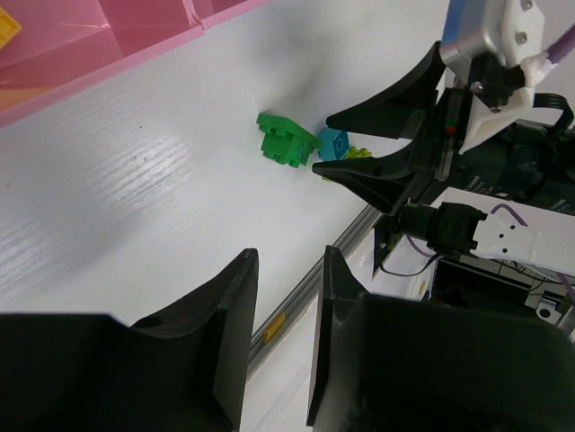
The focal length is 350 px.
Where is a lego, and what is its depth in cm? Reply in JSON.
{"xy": [288, 144], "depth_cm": 30.1}
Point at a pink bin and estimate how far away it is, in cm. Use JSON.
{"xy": [73, 44], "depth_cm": 17.8}
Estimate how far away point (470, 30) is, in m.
0.165
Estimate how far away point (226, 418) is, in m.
0.086
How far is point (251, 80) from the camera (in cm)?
28.6
